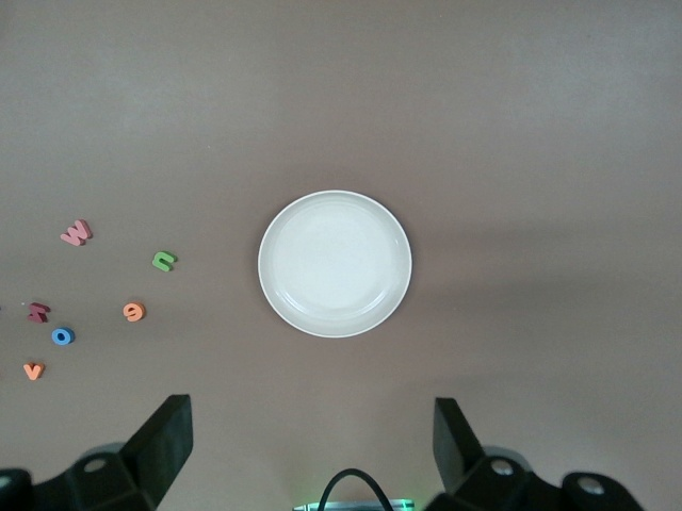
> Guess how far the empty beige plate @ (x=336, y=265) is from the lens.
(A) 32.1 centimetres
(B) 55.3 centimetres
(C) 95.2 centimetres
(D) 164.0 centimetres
(B)
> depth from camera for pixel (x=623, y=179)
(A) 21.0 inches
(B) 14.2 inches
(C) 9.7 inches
(A)
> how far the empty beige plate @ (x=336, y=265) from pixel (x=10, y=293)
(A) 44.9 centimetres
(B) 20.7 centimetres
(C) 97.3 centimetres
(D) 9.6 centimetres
(A)
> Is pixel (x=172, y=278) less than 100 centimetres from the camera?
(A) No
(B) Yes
(B)
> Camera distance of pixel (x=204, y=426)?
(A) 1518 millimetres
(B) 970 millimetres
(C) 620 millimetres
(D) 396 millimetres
(C)
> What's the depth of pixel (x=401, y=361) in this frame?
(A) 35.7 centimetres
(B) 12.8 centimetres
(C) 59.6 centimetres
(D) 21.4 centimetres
(C)
